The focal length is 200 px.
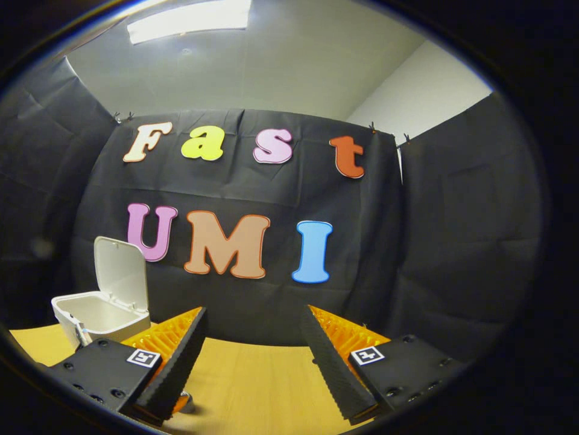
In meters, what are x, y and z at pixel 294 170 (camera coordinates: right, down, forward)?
(0.031, -0.255, 0.935)

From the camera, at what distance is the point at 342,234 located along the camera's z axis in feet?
2.855

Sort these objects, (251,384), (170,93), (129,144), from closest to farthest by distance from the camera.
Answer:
(251,384) → (129,144) → (170,93)

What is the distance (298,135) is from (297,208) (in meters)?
0.483

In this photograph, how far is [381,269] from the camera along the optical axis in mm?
853

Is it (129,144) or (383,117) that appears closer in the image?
(129,144)

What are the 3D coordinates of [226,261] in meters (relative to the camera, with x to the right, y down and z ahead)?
(-0.260, 0.208, 0.780)

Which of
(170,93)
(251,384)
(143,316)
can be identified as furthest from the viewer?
(170,93)

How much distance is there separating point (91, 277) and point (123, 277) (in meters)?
0.827

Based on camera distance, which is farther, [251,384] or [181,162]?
[181,162]

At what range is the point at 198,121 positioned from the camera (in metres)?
0.992

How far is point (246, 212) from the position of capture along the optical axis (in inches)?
33.42

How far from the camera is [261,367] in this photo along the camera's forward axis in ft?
1.660

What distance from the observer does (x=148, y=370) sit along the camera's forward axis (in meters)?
0.040

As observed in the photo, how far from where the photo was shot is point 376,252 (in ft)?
2.860

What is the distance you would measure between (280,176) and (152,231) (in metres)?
0.682

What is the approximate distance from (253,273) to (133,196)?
78.4 cm

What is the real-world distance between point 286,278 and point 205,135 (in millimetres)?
935

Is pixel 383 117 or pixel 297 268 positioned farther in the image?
pixel 383 117

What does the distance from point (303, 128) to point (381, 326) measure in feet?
4.091

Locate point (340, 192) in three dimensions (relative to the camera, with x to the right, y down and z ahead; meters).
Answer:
(0.248, -0.139, 0.933)

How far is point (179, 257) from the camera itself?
76.3 cm

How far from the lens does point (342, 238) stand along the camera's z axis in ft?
2.837
